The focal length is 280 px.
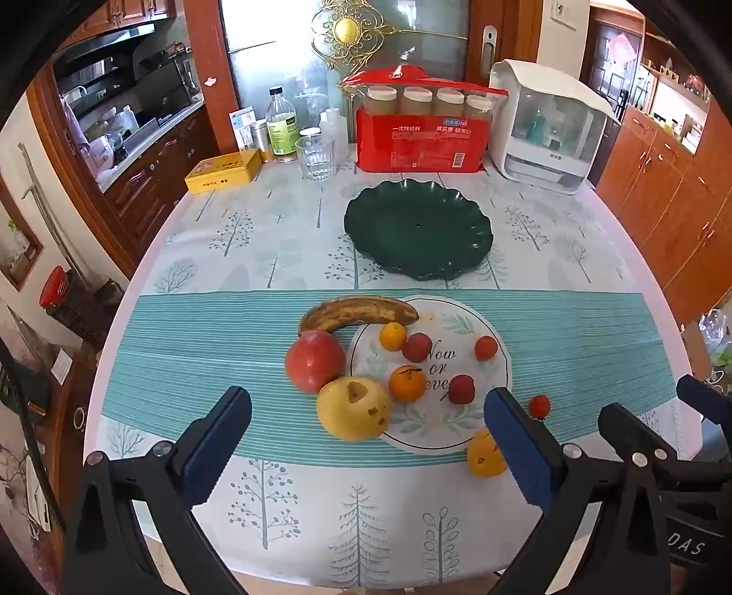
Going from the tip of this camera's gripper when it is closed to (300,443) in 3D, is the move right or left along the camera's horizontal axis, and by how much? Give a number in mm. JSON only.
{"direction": "left", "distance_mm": 68}

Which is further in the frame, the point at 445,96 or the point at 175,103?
the point at 175,103

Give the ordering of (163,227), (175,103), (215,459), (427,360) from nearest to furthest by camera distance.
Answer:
(215,459) → (427,360) → (163,227) → (175,103)

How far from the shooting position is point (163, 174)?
120.8 cm

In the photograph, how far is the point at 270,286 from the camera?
393mm

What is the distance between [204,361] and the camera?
32.8cm

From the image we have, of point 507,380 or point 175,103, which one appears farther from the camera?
point 175,103

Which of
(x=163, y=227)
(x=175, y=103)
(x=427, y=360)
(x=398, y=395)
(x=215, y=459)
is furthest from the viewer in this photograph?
(x=175, y=103)

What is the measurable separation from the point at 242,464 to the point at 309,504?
8.6 centimetres

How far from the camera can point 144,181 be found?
105.5cm

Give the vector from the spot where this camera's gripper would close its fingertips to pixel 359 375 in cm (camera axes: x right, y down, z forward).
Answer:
(-0.5, 4.0, 18.6)

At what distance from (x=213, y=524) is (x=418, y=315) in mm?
356

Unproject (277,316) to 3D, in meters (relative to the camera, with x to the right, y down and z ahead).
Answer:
(-0.115, 0.009, 0.364)

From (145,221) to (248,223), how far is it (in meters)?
1.197

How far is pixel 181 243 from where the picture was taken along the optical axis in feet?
1.526

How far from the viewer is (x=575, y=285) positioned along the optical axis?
0.380 m

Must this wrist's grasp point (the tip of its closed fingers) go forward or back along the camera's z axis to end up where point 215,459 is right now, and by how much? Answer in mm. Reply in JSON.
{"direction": "back", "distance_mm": 55}

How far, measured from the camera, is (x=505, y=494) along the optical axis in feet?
0.752

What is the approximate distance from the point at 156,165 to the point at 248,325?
5.072ft

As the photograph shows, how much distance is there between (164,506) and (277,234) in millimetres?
460

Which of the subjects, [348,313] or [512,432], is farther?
[348,313]

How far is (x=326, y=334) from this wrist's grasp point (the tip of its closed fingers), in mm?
163

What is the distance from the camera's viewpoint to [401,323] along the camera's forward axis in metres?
0.334

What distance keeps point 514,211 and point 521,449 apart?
1.768 feet

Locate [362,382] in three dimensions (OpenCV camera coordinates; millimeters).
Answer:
(-2, 71, 271)

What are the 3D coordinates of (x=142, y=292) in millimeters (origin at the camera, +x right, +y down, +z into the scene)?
(-412, -33, 402)

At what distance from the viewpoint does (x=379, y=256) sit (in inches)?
15.65
